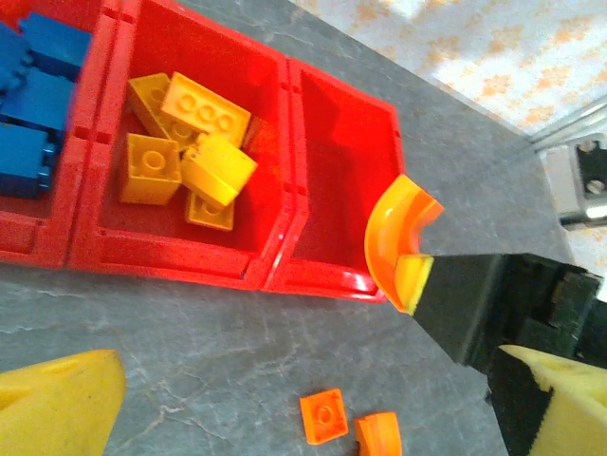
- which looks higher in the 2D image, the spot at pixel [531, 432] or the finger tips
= the finger tips
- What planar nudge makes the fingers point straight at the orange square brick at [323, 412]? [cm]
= right 1.6 and down 17.5
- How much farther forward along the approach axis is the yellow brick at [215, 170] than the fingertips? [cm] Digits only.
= 17.0
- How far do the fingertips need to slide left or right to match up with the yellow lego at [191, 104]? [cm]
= left 8.6
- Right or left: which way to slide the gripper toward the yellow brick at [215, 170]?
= left
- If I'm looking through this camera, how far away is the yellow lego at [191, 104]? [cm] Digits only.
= 27.9
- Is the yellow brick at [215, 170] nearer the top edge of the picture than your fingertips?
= yes
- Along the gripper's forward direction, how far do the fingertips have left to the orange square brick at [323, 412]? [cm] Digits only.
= 12.3
